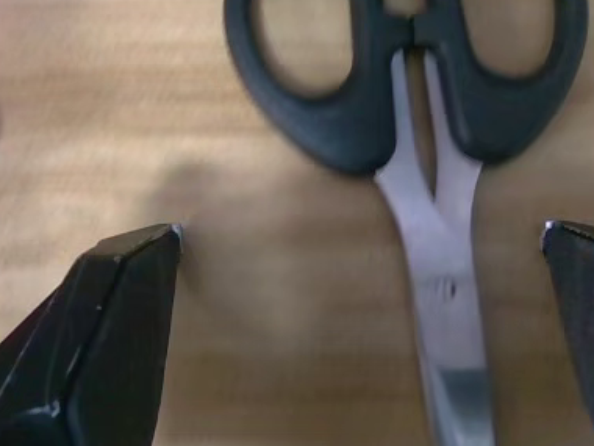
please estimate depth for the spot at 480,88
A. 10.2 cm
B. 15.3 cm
A.
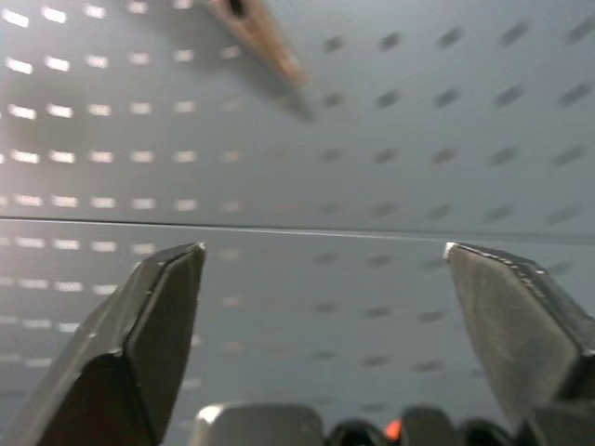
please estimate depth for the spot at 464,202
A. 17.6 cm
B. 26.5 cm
A.
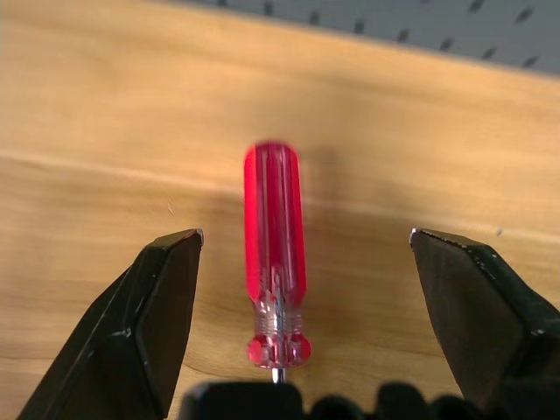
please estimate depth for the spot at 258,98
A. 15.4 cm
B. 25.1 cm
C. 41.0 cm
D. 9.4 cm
A.
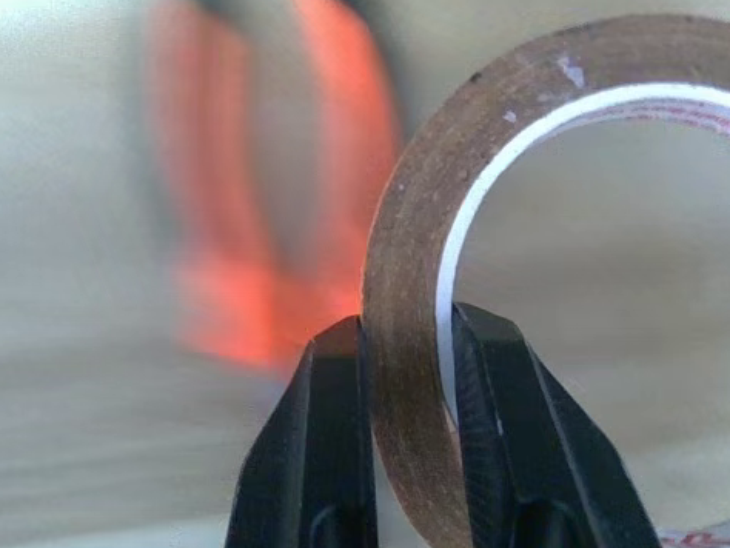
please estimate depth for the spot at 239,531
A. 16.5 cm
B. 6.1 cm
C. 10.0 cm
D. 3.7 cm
B.
